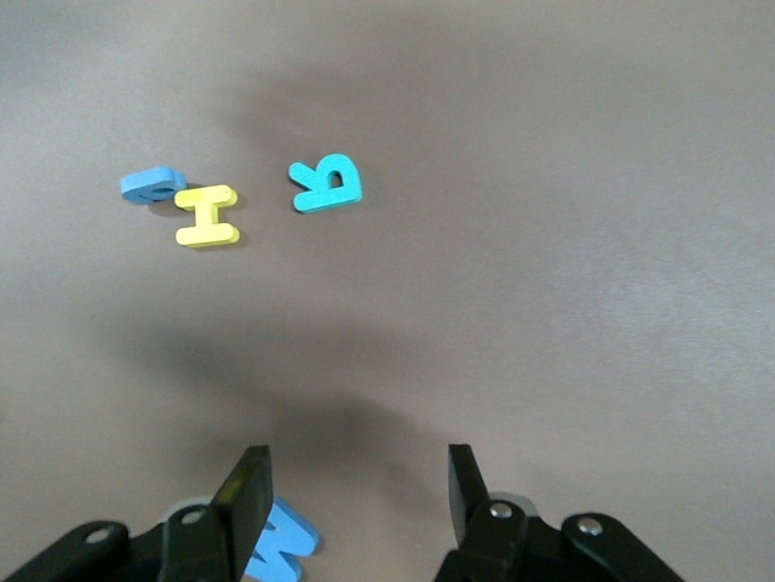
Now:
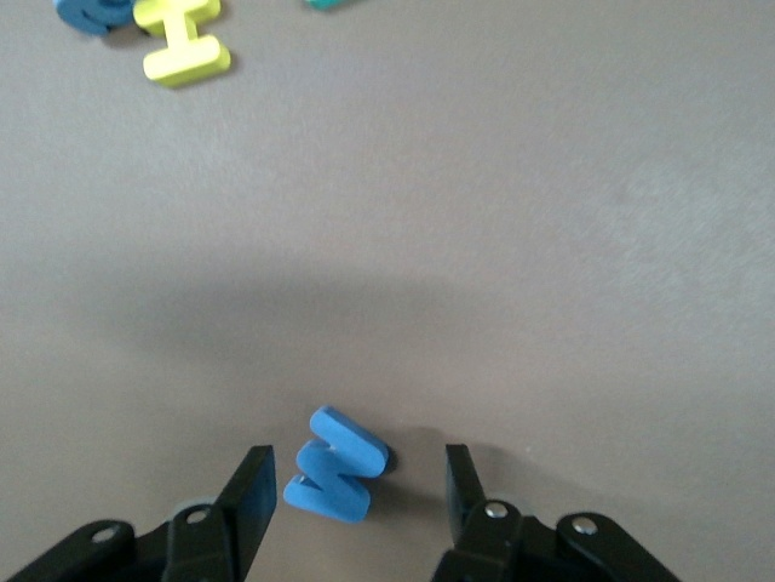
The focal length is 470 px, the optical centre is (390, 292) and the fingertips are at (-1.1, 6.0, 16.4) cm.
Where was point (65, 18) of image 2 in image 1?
[126, 198]
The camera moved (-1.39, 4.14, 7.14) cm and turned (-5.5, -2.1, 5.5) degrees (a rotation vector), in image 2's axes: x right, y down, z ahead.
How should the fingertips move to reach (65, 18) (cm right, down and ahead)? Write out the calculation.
In image 1: (126, 198)
Lens distortion: small
Without the rotation = (126, 198) rotated by (5.5, 2.1, -5.5) degrees = (133, 178)
Disparity in y = 178 − 18 = 160 px
Pixels from centre = 178 − 292 = -114 px
Depth = (focal length × move down − pixels from centre × move ahead) ÷ disparity = (470 × 4.14 − (-114) × 7.14) ÷ 160 = (1945.8 − (-813.96)) ÷ 160 = 2759.76 ÷ 160 = 17.2 cm
Right of the camera = (x − centre x) × depth ÷ focal length = (65 − 390) × 17.2 ÷ 470 = -11.9 cm
Down from the camera = (y − centre y) × depth ÷ focal length = (18 − 292) × 17.2 ÷ 470 = -10.0 cm
Offset = (right, down, depth) − fingertips = (-11.9, -10.0, 17.2) − (-1.1, 6.0, 16.4) = (-10.8, -16.0, 0.8) cm
If I closed now, would that point be between the fingertips? no
